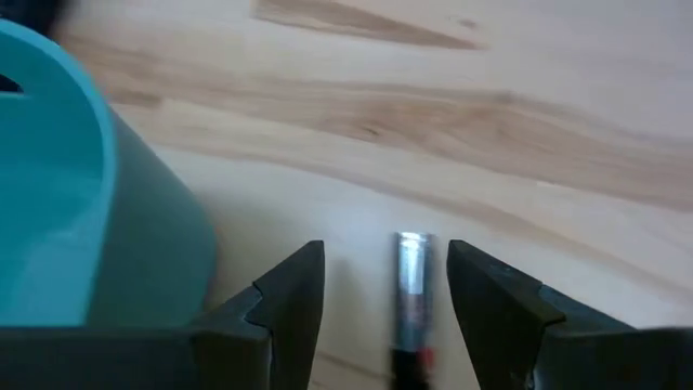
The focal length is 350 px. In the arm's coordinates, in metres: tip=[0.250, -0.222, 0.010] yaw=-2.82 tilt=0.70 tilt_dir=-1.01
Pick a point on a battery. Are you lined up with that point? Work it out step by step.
Battery: pixel (410, 293)
Where the gripper would land, going straight down: (389, 261)
Gap right in the image: about 0.006 m
Gap up in the image: about -0.010 m
Image right, in the arm's axes = (cos(yaw), sin(yaw)) = (cos(-2.82), sin(-2.82)) = (-0.949, -0.316)
Image up, in the arm's axes = (-sin(yaw), cos(yaw)) = (0.316, -0.949)
Move = gap right * image right + gap up * image up = 0.006 * (-0.949, -0.316) + (-0.010) * (0.316, -0.949) = (-0.009, 0.008) m
Target = tip + move = (0.250, -0.222) + (-0.009, 0.008) = (0.241, -0.214) m
Distance to move = sqrt((-0.009)^2 + 0.008^2) = 0.012 m
Lined up (within 0.02 m)? 0.012 < 0.02, so yes
